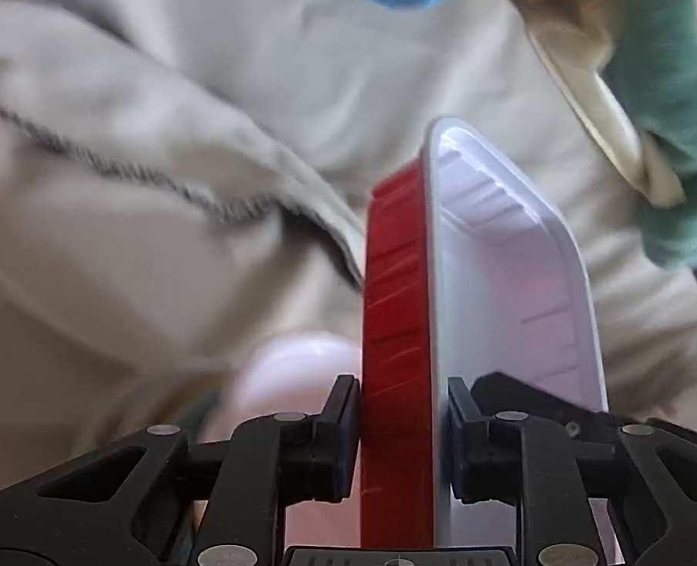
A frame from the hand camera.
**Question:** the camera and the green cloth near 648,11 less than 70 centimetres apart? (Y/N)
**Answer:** Y.

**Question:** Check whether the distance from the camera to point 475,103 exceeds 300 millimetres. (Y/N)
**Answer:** Y.

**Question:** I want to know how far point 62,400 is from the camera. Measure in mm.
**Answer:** Estimated at 260 millimetres.

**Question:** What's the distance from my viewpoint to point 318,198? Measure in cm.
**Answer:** Its depth is about 48.8 centimetres.

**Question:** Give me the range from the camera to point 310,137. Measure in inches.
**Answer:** I'd estimate 20.2 inches.

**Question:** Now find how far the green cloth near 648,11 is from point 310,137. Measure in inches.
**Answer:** Straight line: 13.3 inches.

